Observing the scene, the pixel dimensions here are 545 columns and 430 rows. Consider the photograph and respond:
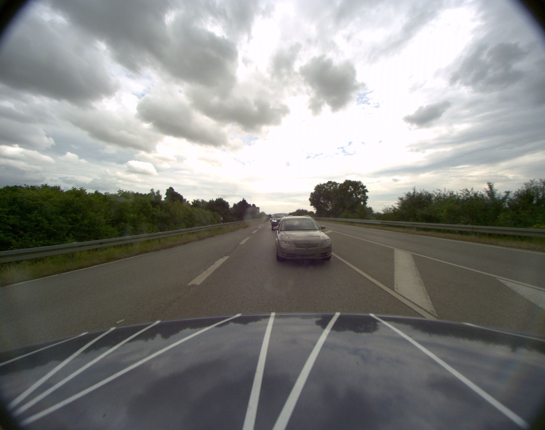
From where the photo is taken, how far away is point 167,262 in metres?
7.07

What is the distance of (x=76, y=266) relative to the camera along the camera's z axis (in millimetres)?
6263

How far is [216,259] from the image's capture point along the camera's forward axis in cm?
740

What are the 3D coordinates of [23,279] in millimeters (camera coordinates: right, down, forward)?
(-6873, 1707, 5254)

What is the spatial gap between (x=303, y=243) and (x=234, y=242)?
6.71 m

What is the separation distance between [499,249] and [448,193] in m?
7.45

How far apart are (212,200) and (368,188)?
48133 millimetres

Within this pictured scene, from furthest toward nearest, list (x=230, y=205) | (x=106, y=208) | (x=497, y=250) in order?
(x=230, y=205) → (x=106, y=208) → (x=497, y=250)

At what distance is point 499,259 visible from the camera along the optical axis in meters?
6.24

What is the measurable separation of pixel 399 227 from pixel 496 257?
1215cm

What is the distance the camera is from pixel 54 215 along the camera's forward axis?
12.7 metres

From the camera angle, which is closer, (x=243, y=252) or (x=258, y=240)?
(x=243, y=252)

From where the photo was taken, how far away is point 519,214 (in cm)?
937

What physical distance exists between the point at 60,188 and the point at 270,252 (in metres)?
63.8

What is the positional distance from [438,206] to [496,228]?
4.15 m

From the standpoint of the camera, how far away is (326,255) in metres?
5.70

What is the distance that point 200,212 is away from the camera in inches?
1500

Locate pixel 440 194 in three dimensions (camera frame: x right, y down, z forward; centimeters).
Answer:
(1208, -160, 1387)

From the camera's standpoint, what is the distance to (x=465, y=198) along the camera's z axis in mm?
12158

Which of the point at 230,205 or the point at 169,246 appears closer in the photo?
the point at 169,246

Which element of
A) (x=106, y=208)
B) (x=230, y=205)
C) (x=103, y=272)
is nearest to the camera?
(x=103, y=272)

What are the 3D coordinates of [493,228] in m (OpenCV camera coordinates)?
(11.63, 0.59, 10.11)

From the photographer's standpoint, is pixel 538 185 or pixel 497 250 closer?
pixel 497 250
